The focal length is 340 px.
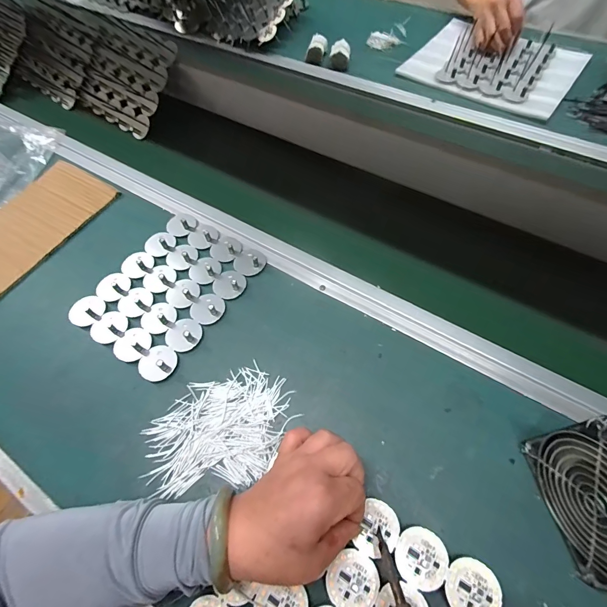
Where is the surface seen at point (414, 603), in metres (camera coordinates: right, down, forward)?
(0.092, 0.250, 0.286)

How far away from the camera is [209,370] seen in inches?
16.38

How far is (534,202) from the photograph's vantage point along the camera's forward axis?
2.063 feet

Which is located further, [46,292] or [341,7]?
[341,7]

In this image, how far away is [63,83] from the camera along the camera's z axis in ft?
2.354

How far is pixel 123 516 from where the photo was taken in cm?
28.3

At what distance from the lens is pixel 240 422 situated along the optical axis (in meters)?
0.381

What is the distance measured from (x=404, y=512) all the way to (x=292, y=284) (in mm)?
296

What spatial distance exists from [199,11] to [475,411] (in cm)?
110.7

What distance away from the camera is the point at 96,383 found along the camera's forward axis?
0.416m

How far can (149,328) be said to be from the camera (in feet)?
1.447

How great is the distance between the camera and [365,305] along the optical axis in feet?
1.494

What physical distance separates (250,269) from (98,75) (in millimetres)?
571

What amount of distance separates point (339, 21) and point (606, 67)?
23.81 inches

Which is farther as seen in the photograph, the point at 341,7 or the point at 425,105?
the point at 341,7

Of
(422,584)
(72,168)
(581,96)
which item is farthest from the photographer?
(581,96)

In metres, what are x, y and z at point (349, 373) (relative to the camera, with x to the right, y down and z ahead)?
(0.055, 0.084, 0.409)

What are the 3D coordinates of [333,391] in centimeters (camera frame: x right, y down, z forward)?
(3.5, 10.2, 39.9)

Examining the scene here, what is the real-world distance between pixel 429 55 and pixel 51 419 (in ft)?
3.143

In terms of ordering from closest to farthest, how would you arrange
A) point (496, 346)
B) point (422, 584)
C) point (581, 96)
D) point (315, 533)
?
point (315, 533)
point (422, 584)
point (496, 346)
point (581, 96)

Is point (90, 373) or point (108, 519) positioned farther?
point (90, 373)

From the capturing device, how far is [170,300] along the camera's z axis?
466 mm

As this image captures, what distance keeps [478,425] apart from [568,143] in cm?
54.9
